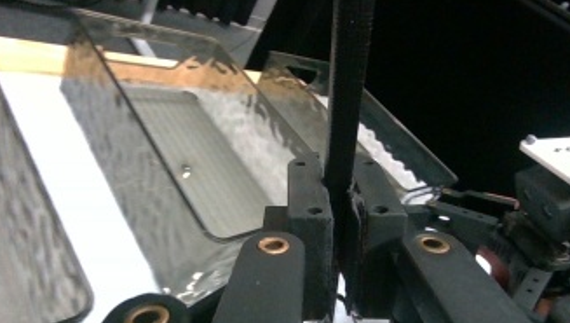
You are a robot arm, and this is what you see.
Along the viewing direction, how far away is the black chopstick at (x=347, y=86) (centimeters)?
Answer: 7.5
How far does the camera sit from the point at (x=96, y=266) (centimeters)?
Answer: 24.9
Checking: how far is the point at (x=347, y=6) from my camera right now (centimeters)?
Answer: 6.7
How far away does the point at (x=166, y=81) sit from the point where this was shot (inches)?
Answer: 17.3
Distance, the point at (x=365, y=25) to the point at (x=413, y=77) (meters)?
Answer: 1.290
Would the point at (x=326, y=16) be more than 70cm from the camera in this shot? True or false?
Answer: true
